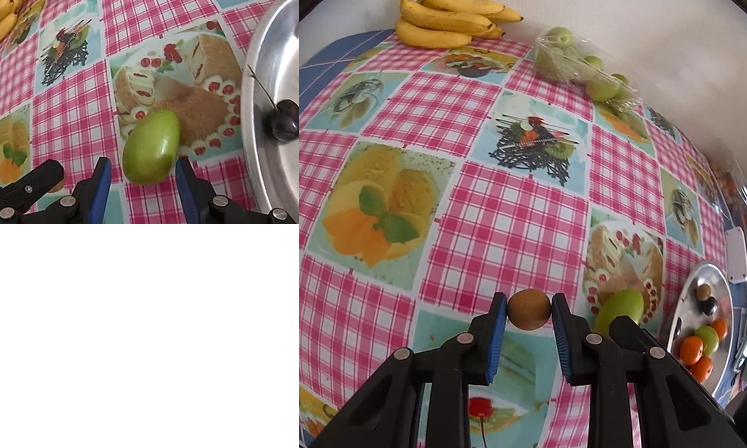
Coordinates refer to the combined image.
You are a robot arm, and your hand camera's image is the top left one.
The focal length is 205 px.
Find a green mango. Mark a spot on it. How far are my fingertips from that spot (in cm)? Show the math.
Where the fingertips would meet: pixel (142, 166), depth ≈ 12.9 cm
Green mango: pixel (151, 147), depth ≈ 12.9 cm
Ahead = object depth − fingertip depth = 12.9 − 12.9 = 0.0 cm
Right of the fingertips ≈ 0.6 cm
Down from the fingertips ≈ -1.3 cm
Distance = √(ahead² + right² + down²) = √(0.0² + 0.6² + (-1.3)²) = 1.4 cm
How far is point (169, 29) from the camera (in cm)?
18.4
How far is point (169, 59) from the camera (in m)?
0.176
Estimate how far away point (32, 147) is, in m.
0.226
